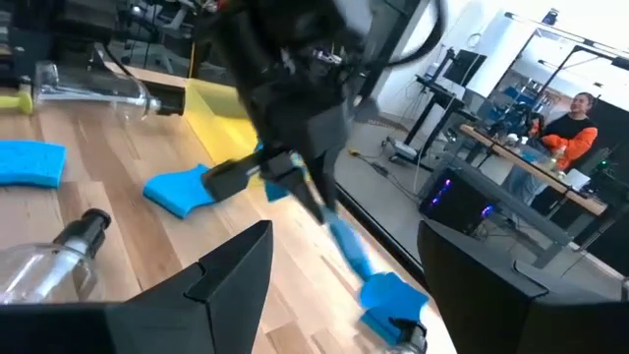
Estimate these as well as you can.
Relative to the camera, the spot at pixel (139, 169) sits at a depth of 42.6 cm.
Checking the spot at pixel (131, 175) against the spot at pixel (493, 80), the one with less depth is the spot at pixel (131, 175).
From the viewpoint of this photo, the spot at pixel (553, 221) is 262.4 cm away.
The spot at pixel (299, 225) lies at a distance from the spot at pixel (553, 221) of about 292.9 cm.
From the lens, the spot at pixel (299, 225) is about 48.1 cm away.
